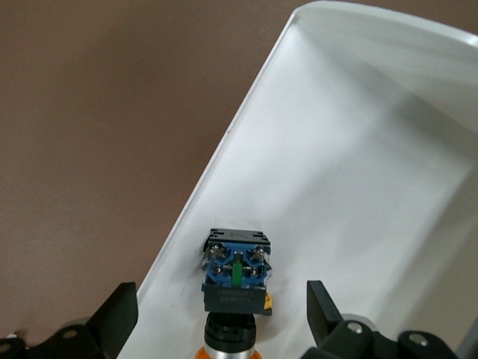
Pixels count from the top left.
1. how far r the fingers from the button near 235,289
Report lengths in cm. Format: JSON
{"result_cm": 1.3}
